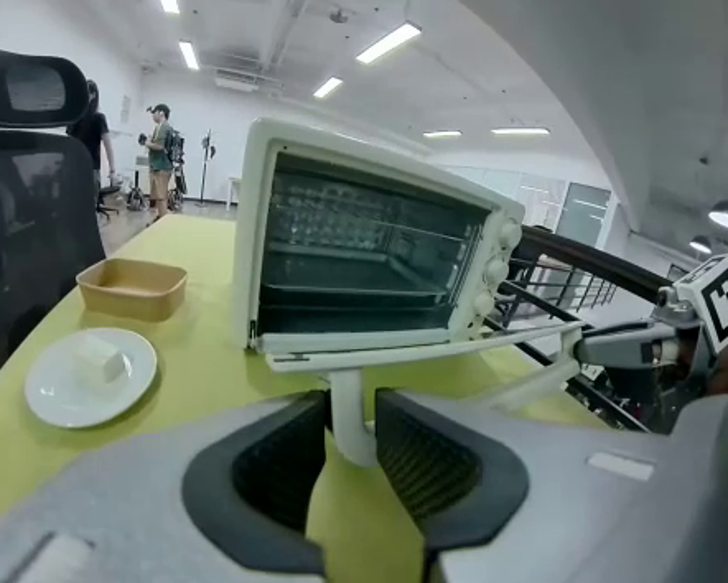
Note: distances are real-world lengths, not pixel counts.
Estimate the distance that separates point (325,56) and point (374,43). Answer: 194 cm
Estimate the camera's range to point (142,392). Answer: 19 cm
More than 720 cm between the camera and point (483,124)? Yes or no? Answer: No
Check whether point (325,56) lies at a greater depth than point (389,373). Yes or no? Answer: Yes
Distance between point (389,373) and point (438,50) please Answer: 451 cm
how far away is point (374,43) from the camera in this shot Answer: 221 cm
